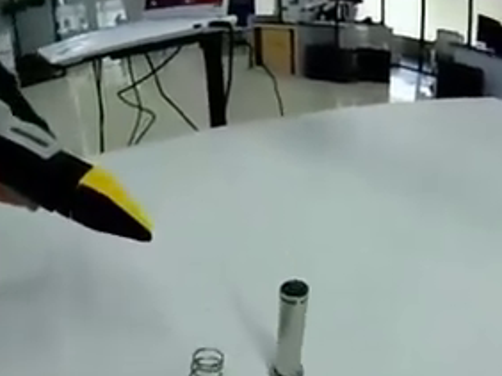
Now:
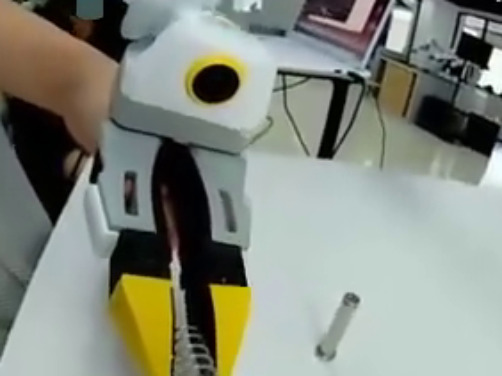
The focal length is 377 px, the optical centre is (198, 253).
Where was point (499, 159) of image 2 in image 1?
[398, 82]
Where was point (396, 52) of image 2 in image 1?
[267, 16]
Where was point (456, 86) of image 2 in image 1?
[335, 28]
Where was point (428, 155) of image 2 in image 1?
[329, 101]
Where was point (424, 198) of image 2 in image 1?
[337, 130]
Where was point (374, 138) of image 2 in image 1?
[269, 101]
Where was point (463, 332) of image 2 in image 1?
[451, 260]
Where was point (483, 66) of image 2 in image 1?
[356, 1]
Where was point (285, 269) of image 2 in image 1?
[196, 267]
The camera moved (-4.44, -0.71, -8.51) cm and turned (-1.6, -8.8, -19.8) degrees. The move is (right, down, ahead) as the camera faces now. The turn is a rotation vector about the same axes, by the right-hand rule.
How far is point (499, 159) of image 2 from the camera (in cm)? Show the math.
In image 1: (398, 82)
Lens distortion: too large to triangulate
Estimated depth ≈ 377.9 cm
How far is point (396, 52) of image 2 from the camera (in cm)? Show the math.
In image 1: (267, 16)
Lens distortion: too large to triangulate
Estimated depth ≈ 433.0 cm
